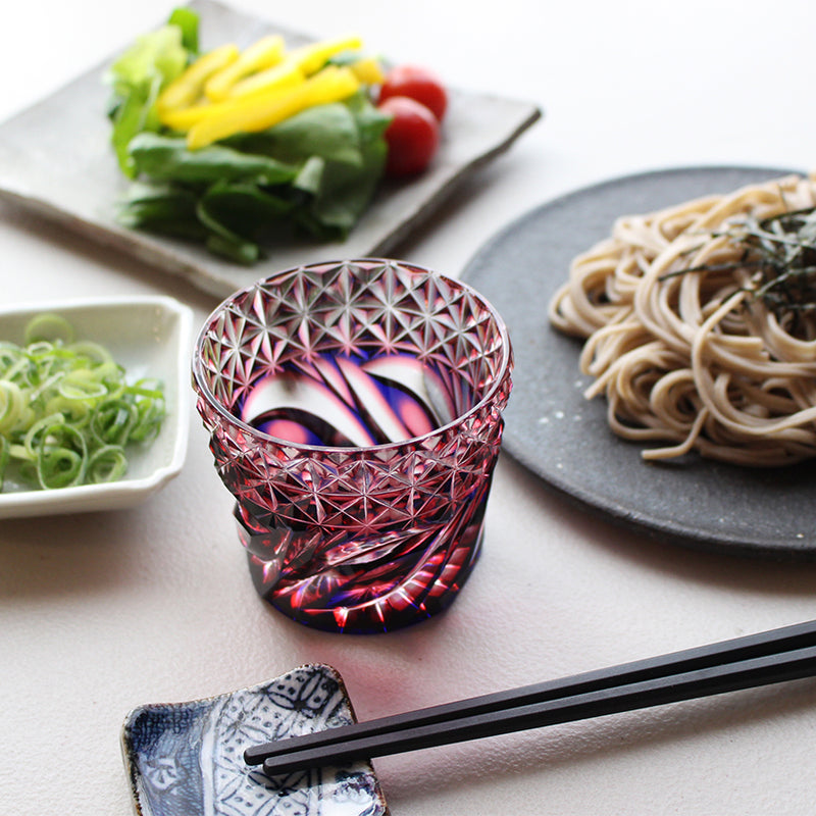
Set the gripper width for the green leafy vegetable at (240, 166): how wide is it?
About 10.3 centimetres.
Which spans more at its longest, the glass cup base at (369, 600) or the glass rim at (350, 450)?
That's the glass rim.
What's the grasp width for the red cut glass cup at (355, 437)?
My estimate is 8.2 centimetres.
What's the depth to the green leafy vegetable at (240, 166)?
I'd estimate 55.9 centimetres.
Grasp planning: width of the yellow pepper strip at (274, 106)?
Best guess: 1.1 centimetres.
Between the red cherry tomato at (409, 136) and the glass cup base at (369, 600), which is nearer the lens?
The glass cup base is in front.
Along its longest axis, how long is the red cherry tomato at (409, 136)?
I'd put the red cherry tomato at (409, 136) at 3.2 centimetres.
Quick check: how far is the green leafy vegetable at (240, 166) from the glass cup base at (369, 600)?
Roughly 21.7 centimetres.
